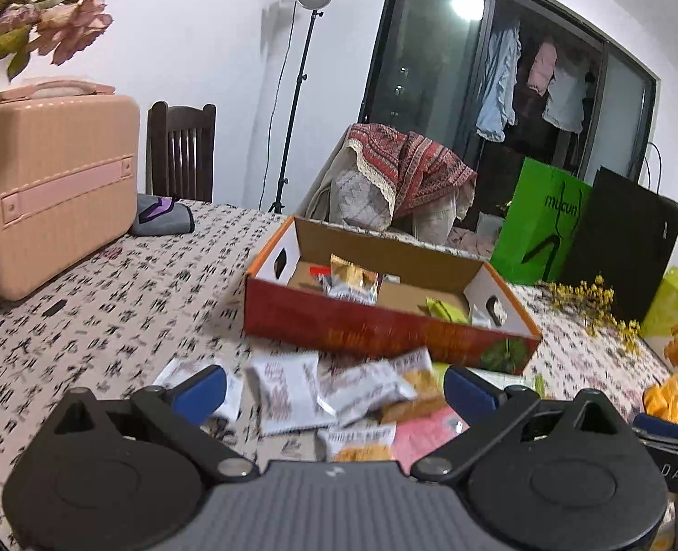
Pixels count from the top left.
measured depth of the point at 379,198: 1.20 metres
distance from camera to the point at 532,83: 2.11 metres
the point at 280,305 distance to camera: 0.33 metres
